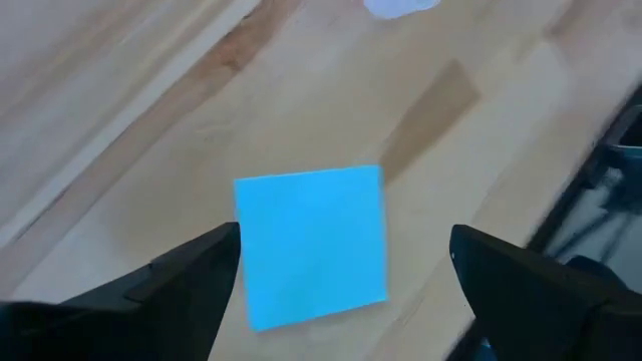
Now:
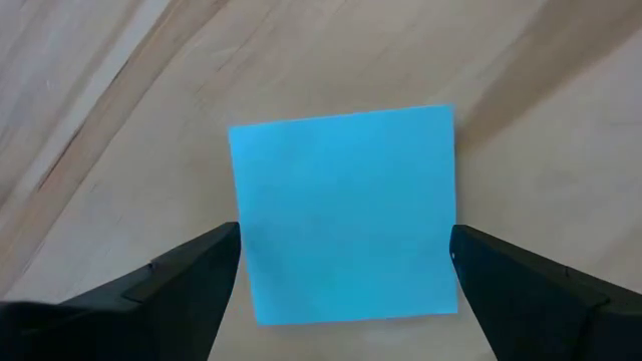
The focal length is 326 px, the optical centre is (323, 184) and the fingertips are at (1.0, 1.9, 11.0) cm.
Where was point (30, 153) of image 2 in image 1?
[14, 204]
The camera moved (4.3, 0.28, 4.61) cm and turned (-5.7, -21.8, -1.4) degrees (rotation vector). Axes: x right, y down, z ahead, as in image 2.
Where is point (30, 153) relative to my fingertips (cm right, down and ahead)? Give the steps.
Same point in image 1: (14, 204)
Lens distortion: small
Without the rotation = (14, 204) rotated by (5.7, 21.8, 1.4) degrees = (194, 166)
Parallax in x = 194 − 30 = 164 px
Pixels from centre = 194 − 323 = -129 px
Depth = (focal length × move right − pixels from centre × move ahead) / parallax = (326 × 4.3 − (-129) × 4.61) / 164 = (1401.8 − (-594.69)) / 164 = 1996.49 / 164 = 12.2 cm
Right of the camera = (x − centre x) × depth / focal length = (30 − 323) × 12.2 / 326 = -11.0 cm
Down from the camera = (y − centre y) × depth / focal length = (153 − 184) × 12.2 / 326 = -1.2 cm
From the fingertips = (right, down, depth) − fingertips = (-11.0, -1.2, 12.2) − (1.0, 1.9, 11.0) = (-12.0, -3.1, 1.2) cm
If I closed now, would that point be between the fingertips? no
